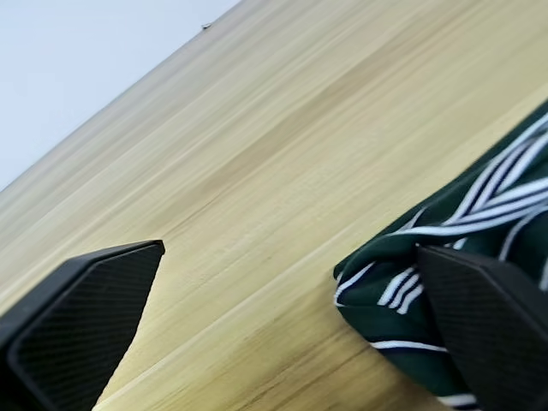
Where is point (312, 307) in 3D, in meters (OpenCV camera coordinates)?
(0.016, 0.042, 0.127)

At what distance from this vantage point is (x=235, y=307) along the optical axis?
146 mm

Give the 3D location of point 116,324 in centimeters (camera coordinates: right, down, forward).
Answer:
(-4.3, 2.7, 6.9)

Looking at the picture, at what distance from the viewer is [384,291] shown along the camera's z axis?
0.105 m

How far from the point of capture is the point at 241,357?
0.129m

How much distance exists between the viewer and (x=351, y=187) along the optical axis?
0.158m

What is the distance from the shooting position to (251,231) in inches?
6.89

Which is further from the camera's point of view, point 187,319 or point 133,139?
point 133,139

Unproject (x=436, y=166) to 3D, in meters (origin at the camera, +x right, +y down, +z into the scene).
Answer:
(0.085, -0.030, 0.140)

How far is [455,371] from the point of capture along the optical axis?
88 millimetres

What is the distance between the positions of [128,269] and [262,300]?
0.261 feet

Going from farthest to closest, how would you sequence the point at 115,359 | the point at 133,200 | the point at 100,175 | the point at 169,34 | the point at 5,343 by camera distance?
the point at 169,34, the point at 100,175, the point at 133,200, the point at 115,359, the point at 5,343

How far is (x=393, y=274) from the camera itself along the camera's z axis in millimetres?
108

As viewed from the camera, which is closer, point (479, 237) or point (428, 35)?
point (479, 237)

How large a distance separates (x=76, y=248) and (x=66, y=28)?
1.589ft

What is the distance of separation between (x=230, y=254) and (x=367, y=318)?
9.6cm

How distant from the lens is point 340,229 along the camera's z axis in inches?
5.69

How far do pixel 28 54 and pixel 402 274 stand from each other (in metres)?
0.730

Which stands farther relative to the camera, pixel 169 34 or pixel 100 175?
pixel 169 34

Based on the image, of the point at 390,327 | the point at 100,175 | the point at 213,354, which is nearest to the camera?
the point at 390,327

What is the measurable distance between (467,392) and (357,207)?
0.301 feet

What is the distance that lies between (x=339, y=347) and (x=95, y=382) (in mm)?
88

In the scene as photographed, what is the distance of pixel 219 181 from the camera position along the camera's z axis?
8.96 inches
